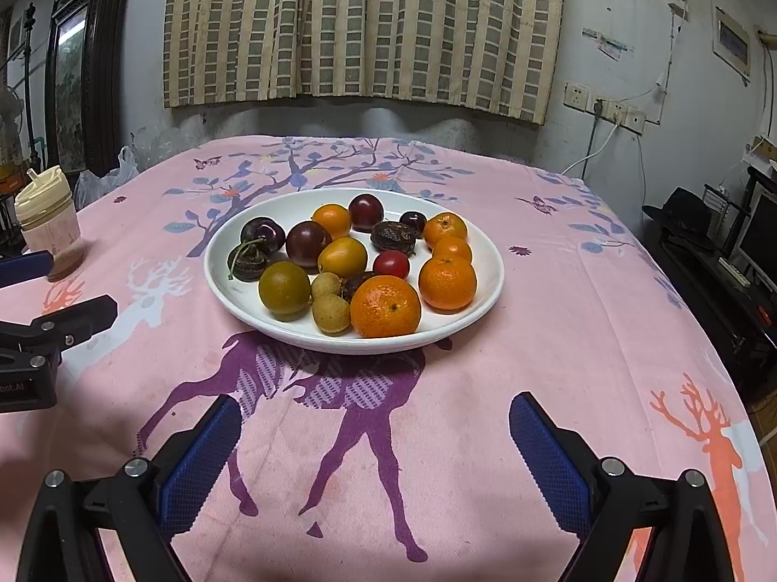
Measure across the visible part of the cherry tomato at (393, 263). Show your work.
Real span: about 2.8 cm
Endpoints: (375, 260), (409, 266)
Apparent span = sqrt((409 - 375)^2 + (266 - 260)^2) = 35 px
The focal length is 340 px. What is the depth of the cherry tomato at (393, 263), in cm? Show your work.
Depth = focal length * real span / apparent span = 340 * 2.8 / 35 = 27.2 cm
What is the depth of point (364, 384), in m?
0.208
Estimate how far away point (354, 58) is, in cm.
83.4
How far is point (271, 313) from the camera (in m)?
0.244
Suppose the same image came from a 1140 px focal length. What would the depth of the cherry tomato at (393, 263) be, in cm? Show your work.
Depth = focal length * real span / apparent span = 1140 * 2.8 / 35 = 91.2 cm
